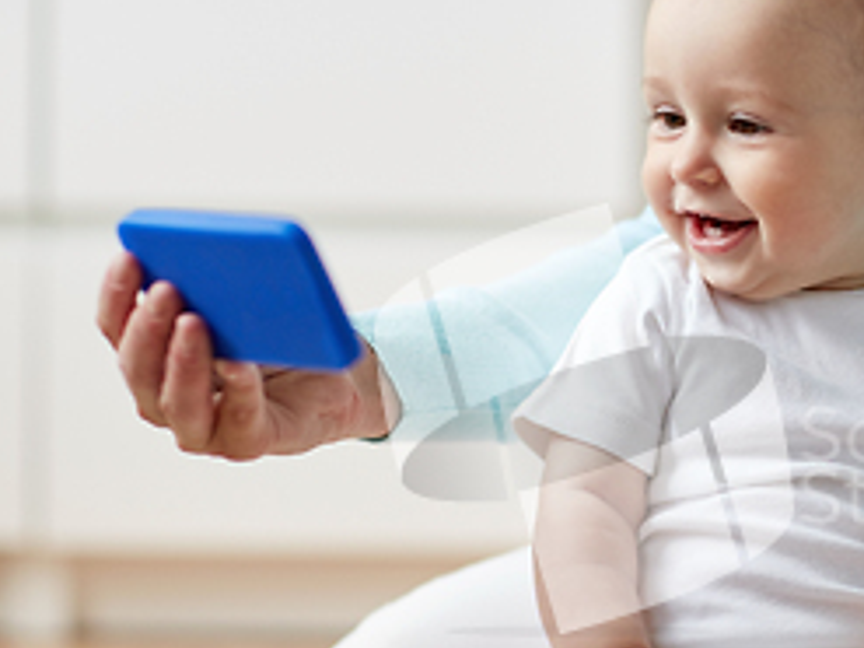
For a two-finger grasp, how wide is the blue smartphone?
(A) 6 cm
(B) 12 cm
A
How far away from the viewer does the baby sit?
(A) 199 cm
(B) 113 cm
B
Distance from the baby seen at x=781, y=464 to the white baby bodysuit seen at x=816, y=488?
2 cm.
Depth estimate for the white baby bodysuit, please.
(A) 74 cm
(B) 113 cm
B
